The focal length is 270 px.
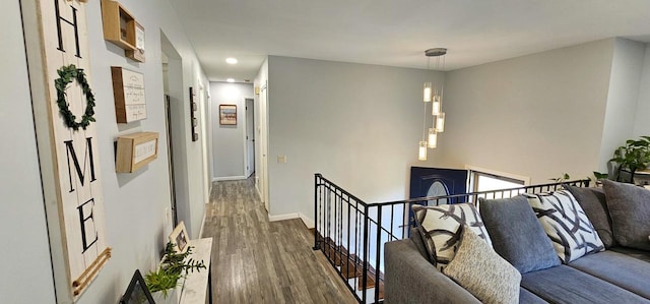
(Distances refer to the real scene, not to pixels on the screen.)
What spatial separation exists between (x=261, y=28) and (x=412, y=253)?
7.83 ft

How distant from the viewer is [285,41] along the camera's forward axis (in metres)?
3.04

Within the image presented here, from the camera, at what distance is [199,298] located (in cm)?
144

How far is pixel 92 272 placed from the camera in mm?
805

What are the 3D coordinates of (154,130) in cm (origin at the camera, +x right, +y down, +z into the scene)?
(-94, -12, 149)

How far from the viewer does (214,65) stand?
4.45m

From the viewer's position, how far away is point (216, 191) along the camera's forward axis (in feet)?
18.6

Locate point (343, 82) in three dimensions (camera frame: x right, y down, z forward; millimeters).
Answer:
(292, -1074, 4188)

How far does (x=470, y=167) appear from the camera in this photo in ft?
14.6

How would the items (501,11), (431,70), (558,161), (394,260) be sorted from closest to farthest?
1. (394,260)
2. (501,11)
3. (558,161)
4. (431,70)

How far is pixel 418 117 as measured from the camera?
4.74 m

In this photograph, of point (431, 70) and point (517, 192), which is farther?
point (431, 70)

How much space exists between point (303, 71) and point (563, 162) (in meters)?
3.48

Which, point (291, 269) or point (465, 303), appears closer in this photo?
point (465, 303)

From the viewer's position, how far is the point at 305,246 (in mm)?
3256

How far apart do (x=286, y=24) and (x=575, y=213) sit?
9.56ft

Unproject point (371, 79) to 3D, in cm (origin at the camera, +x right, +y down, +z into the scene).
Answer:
(75, -117, 436)

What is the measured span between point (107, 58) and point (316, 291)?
7.39 ft

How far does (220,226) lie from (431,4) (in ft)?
12.0

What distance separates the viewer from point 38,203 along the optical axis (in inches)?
24.7

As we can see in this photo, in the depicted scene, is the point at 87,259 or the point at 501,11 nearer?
the point at 87,259

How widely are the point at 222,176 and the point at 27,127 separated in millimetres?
6367

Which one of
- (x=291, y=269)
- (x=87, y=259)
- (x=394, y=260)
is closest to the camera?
(x=87, y=259)
